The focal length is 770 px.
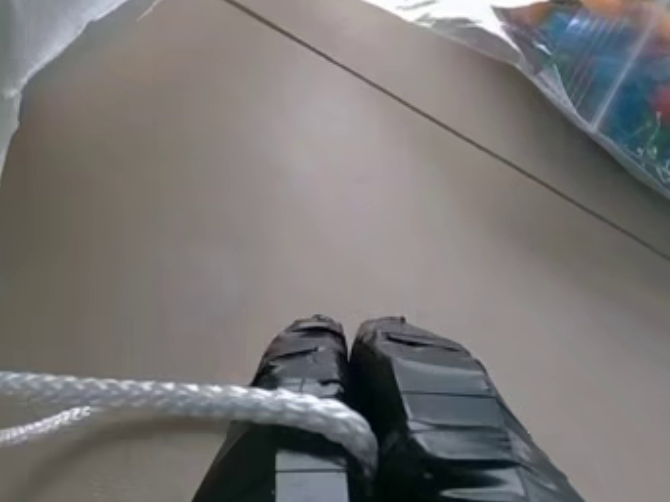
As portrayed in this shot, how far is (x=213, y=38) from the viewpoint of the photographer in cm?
23.6

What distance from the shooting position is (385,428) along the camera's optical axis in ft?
0.23

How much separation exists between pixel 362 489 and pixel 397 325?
0.03 metres

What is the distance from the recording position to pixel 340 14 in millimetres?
264

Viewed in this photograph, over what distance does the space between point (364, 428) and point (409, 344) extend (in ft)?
0.05

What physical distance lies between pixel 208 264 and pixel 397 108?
94mm

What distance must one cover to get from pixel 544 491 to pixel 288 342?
31 mm

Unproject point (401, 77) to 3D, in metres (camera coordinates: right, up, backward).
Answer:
(0.021, 0.056, -0.254)

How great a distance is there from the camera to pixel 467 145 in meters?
0.24

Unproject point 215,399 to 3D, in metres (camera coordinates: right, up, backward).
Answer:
(-0.011, -0.014, -0.072)

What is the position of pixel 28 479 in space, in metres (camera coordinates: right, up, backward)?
(-0.055, -0.041, -0.132)

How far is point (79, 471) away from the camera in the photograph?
0.14 meters

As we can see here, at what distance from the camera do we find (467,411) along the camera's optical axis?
0.230 feet

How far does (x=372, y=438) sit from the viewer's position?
6.8 centimetres

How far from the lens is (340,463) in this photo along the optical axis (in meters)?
0.06

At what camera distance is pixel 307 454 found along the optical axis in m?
0.06
